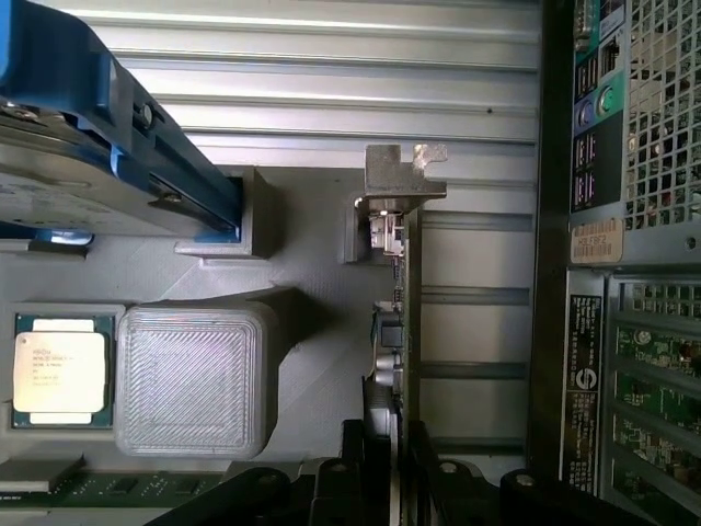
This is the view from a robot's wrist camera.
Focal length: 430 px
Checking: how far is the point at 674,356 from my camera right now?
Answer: 0.199 m.
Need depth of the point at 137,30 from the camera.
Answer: 0.223 m.
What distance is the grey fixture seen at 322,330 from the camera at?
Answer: 0.215 m.
